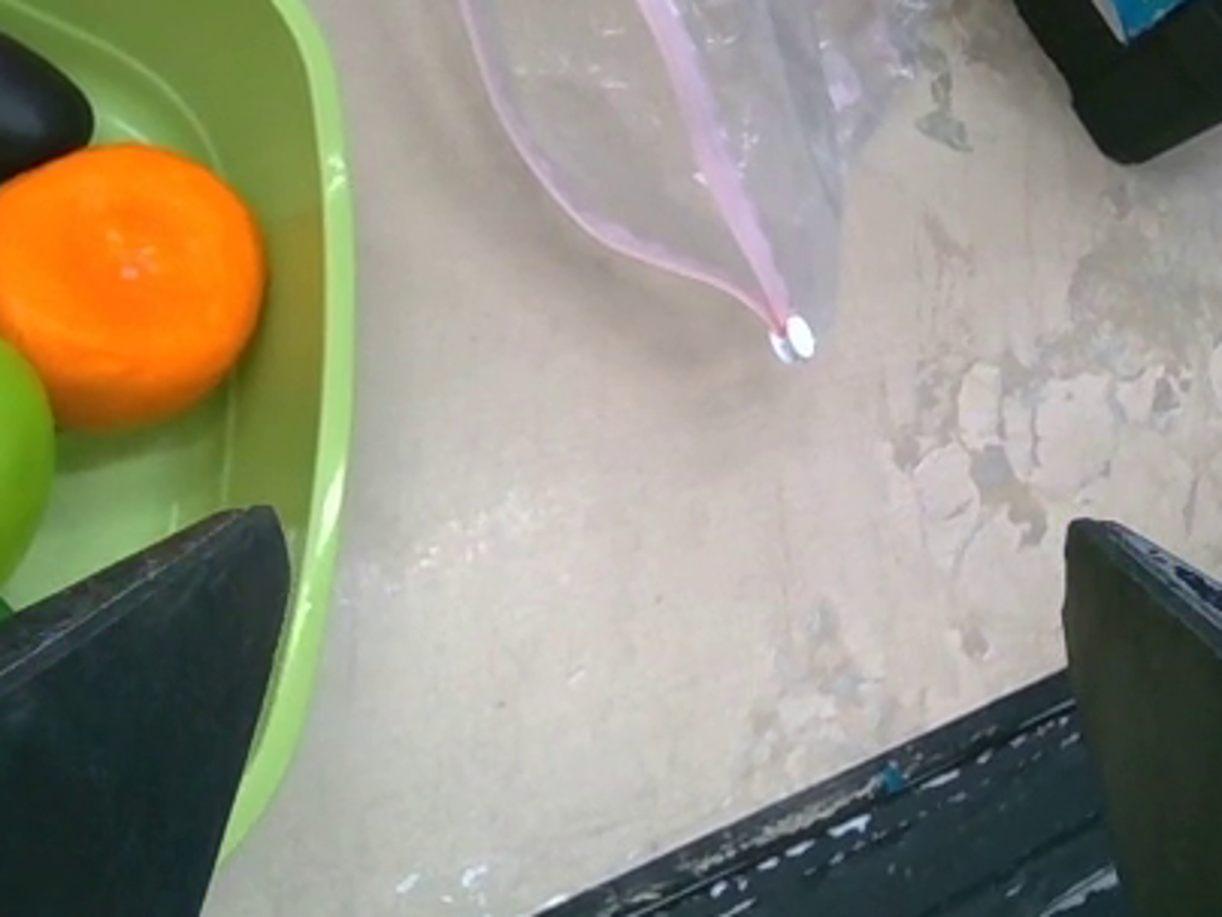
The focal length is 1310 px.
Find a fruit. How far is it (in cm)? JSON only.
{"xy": [107, 252], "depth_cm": 34.5}
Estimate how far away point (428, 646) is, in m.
0.414
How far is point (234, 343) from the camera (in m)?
0.364
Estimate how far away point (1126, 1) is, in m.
0.597
